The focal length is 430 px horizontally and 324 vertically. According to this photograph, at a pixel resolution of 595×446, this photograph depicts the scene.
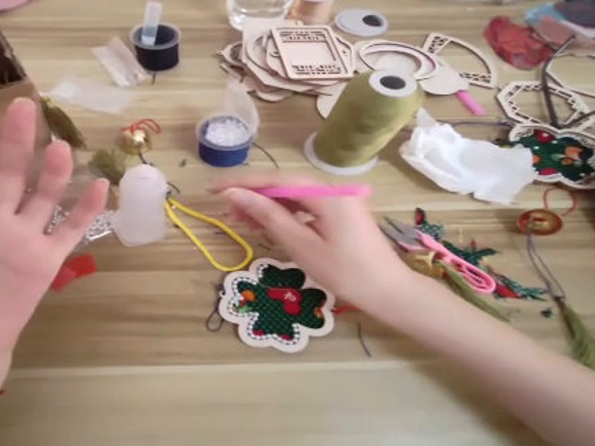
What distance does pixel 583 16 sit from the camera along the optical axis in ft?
1.759

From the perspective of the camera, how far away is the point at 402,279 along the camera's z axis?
261mm

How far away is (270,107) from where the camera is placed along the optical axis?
392 mm

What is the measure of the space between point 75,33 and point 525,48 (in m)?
0.474

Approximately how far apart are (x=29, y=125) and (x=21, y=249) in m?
0.081

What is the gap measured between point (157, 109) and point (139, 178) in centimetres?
20.1

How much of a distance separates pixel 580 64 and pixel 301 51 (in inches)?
11.88

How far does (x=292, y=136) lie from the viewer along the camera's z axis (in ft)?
1.268

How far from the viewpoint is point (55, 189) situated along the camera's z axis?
19.5 cm

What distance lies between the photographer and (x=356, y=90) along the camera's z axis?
29.0 centimetres

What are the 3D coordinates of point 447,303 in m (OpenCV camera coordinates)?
(0.076, 0.055, 0.268)

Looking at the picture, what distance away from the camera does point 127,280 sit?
30.3 cm

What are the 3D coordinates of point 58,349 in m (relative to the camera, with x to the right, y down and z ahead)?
(-0.161, 0.114, 0.273)

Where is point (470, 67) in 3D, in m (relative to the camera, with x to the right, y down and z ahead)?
(0.169, -0.211, 0.465)

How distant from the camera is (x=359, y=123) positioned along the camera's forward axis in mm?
311

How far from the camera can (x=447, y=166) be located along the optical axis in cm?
38.5
